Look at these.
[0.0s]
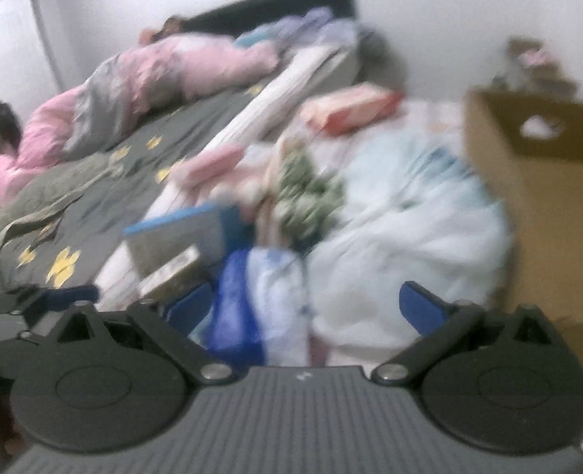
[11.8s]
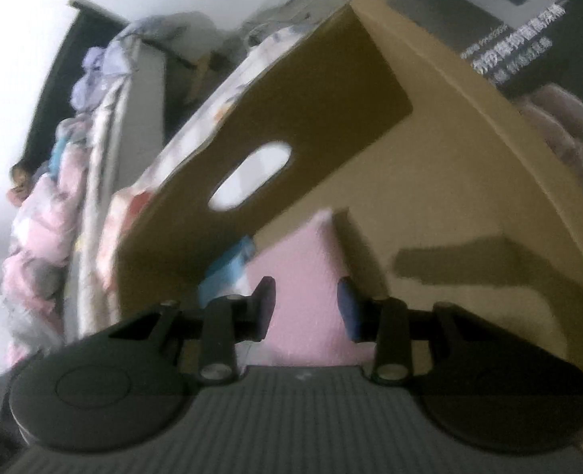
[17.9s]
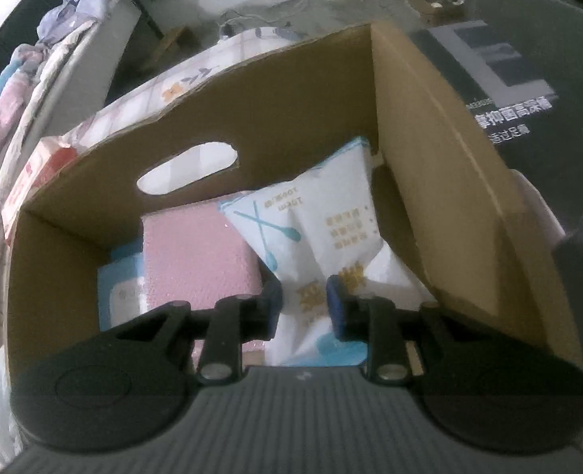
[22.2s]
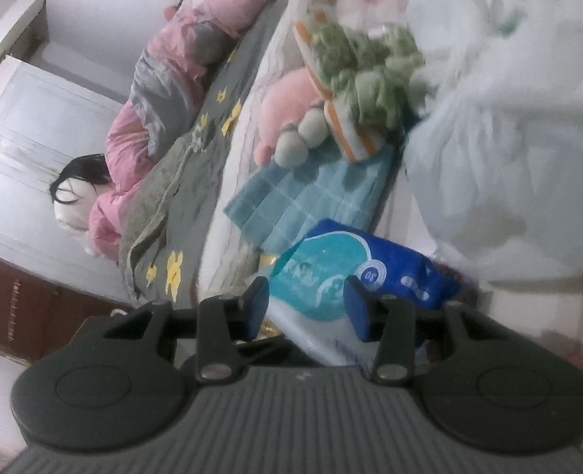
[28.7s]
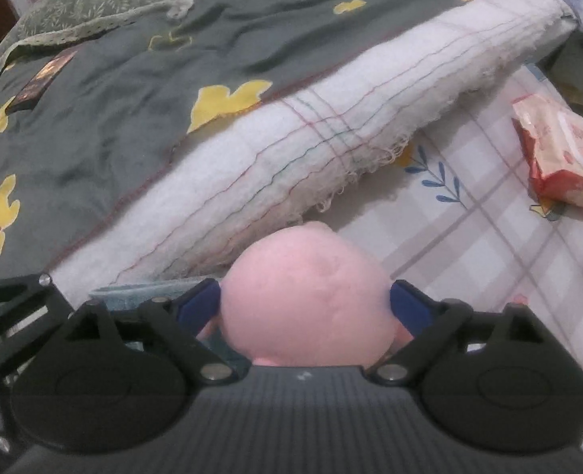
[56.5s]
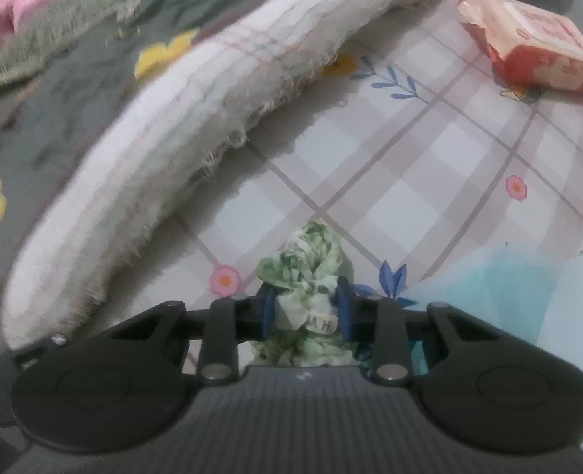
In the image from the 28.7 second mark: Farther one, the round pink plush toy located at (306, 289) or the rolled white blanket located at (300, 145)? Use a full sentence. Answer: Of the round pink plush toy located at (306, 289) and the rolled white blanket located at (300, 145), the camera is farther from the rolled white blanket.
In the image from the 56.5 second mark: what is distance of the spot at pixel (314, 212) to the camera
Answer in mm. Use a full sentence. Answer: From the look of it, the spot at pixel (314, 212) is 199 mm from the camera.
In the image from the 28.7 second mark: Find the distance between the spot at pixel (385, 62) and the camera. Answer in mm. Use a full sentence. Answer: The z-distance from the camera to the spot at pixel (385, 62) is 218 mm.
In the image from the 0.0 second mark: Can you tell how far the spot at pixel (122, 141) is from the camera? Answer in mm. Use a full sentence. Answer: From where the picture was taken, the spot at pixel (122, 141) is about 998 mm away.
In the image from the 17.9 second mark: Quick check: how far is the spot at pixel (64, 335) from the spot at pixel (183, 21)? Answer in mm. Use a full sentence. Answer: Going straight from the spot at pixel (64, 335) to the spot at pixel (183, 21) covers 1728 mm.
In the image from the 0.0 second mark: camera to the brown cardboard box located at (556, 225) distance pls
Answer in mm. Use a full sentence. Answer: The camera is separated from the brown cardboard box located at (556, 225) by 263 mm.
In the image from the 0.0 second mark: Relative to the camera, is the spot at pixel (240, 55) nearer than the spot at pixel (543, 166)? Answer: No.
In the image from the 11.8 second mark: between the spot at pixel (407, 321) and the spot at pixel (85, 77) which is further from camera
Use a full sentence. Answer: Checking the spot at pixel (407, 321) against the spot at pixel (85, 77), the farther from the camera turns out to be the spot at pixel (85, 77).
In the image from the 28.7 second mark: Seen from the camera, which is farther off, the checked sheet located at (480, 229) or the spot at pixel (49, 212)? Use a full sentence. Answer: Between the checked sheet located at (480, 229) and the spot at pixel (49, 212), the one lying at greater depth is the checked sheet located at (480, 229).
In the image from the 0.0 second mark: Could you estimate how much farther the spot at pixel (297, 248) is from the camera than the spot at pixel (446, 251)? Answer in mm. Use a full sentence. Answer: The front-to-back separation from the spot at pixel (446, 251) back to the spot at pixel (297, 248) is 121 mm.
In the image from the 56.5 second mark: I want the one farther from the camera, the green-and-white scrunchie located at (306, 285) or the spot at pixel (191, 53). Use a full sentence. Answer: Ranking the green-and-white scrunchie located at (306, 285) and the spot at pixel (191, 53) by depth, the farther comes out as the spot at pixel (191, 53).
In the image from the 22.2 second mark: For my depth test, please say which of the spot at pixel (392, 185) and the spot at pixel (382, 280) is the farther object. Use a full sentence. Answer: Of the spot at pixel (392, 185) and the spot at pixel (382, 280), the camera is farther from the spot at pixel (392, 185).
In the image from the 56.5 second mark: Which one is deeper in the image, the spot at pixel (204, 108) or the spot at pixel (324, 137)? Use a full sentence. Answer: Of the spot at pixel (324, 137) and the spot at pixel (204, 108), the one sitting further away is the spot at pixel (324, 137).
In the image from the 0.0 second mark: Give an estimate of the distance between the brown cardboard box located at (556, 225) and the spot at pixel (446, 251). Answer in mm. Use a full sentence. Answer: The spot at pixel (446, 251) lies at a distance from the brown cardboard box located at (556, 225) of about 258 mm.
